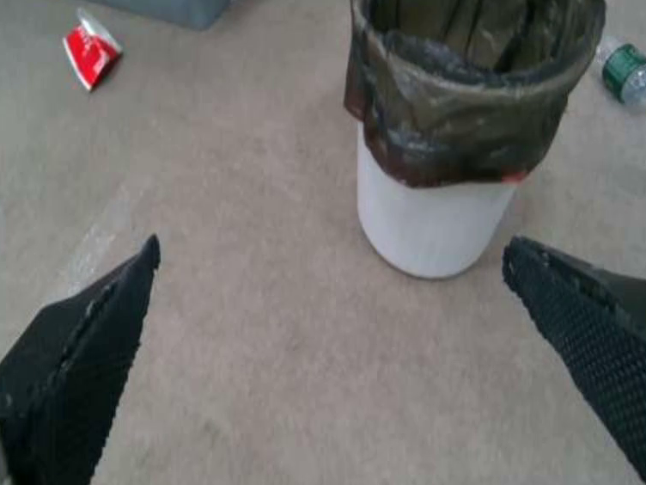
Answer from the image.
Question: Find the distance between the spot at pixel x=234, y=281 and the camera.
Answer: 59.0 centimetres.

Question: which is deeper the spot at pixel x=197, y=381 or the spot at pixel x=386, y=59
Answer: The spot at pixel x=197, y=381.

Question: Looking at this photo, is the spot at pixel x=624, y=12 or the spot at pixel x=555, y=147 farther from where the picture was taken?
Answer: The spot at pixel x=624, y=12.

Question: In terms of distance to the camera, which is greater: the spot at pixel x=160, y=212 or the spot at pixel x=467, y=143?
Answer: The spot at pixel x=160, y=212.

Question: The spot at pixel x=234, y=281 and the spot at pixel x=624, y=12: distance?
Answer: 98.6 centimetres.

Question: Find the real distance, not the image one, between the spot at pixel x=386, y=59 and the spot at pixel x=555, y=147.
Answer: 46.4 centimetres.

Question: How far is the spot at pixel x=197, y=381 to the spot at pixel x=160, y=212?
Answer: 23.5 centimetres.

